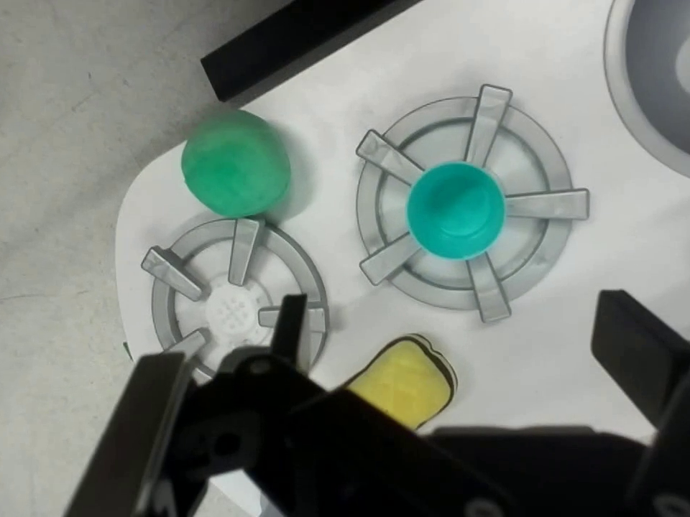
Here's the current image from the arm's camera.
Q: Which has the larger depth value, the point at column 33, row 93 or the point at column 328, row 169?
A: the point at column 33, row 93
Q: Which has the larger depth value, the point at column 471, row 287 or the point at column 238, row 449?
A: the point at column 471, row 287
Q: Which has the larger depth value, the point at column 476, row 151 or the point at column 297, row 494?
A: the point at column 476, row 151
Q: Checking: how far is the point at column 144, row 233 from my camera right now (cm)?
A: 40.4 centimetres
